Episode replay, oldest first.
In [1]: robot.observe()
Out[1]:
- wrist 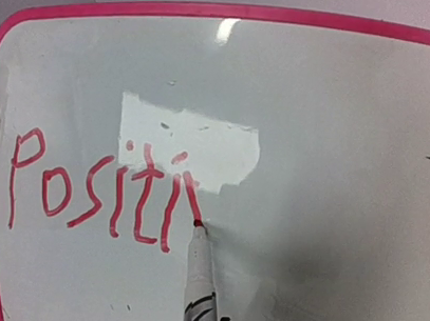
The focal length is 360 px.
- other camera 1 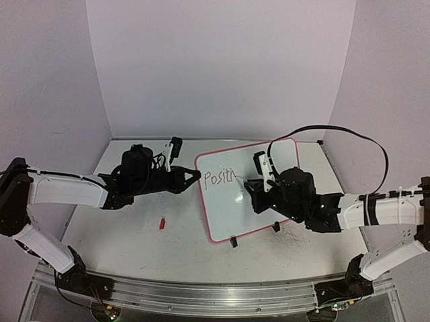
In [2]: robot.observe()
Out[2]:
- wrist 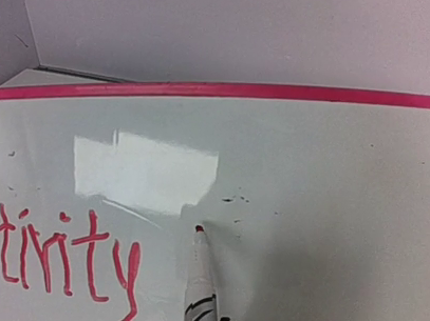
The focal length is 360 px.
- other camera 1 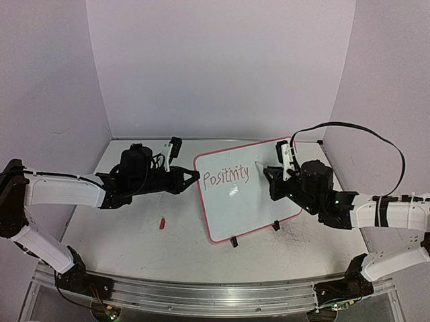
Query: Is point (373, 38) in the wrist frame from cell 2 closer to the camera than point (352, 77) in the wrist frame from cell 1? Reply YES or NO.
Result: NO
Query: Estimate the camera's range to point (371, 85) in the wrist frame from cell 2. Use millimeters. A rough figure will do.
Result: About 518 millimetres
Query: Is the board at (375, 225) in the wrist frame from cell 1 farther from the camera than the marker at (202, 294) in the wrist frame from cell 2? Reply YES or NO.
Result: YES
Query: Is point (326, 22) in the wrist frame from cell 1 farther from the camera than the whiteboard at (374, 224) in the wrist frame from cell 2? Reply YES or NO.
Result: NO
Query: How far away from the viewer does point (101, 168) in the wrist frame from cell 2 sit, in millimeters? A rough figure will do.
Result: About 149 millimetres
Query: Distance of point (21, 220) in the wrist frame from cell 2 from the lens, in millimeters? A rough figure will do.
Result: About 153 millimetres
